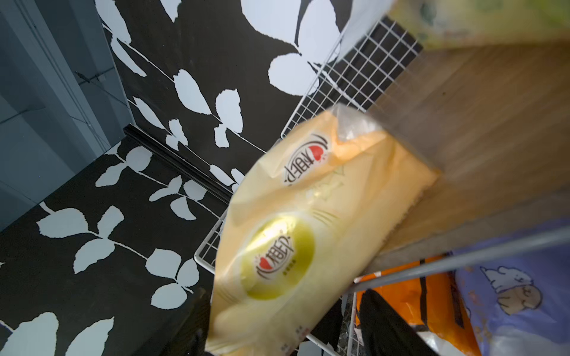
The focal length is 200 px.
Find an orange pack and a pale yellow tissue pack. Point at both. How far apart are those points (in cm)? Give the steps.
Orange pack: pixel (426, 300), depth ≈ 15.4 cm
Pale yellow tissue pack: pixel (321, 199), depth ≈ 7.5 cm
Difference across the image ≈ 12.5 cm
Depth difference = 15.4 − 7.5 = 7.9 cm
Total distance = √(difference across the image² + depth difference²) = √(12.5² + 7.9²) = 14.8 cm
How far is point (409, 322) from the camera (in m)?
0.154
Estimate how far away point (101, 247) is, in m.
0.542
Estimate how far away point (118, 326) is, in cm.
49.4
